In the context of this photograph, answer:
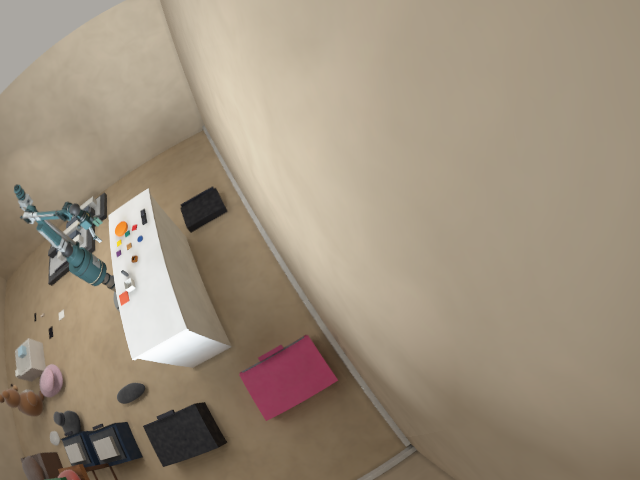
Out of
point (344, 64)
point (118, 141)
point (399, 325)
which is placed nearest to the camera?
point (344, 64)

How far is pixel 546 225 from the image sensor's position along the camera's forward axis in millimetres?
164

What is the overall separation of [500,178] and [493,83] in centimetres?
8.5

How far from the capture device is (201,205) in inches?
119.14

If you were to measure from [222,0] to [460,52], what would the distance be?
0.728 metres

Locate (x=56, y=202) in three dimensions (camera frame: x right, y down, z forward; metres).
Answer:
(-4.744, -0.675, 2.917)

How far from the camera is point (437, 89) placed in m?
0.199

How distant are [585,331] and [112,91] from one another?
4.655m

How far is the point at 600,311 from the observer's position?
0.416 ft

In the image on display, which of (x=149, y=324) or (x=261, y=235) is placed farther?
(x=261, y=235)

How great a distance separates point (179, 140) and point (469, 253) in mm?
4845

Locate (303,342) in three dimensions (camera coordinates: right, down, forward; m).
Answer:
(-0.143, 0.887, 2.128)

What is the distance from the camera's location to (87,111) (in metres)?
2.424

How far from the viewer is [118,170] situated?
349.8 cm

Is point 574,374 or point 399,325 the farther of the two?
point 399,325

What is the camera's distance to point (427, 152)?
26.1cm

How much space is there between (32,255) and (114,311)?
3383 mm

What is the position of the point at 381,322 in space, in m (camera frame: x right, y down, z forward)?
(0.185, 0.248, 0.739)

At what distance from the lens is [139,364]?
2.165m

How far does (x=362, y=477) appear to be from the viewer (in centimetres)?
161.3

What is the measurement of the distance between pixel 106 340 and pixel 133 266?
1.609m

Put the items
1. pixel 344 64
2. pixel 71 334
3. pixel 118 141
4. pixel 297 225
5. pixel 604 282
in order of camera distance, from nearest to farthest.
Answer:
pixel 604 282 → pixel 344 64 → pixel 297 225 → pixel 71 334 → pixel 118 141
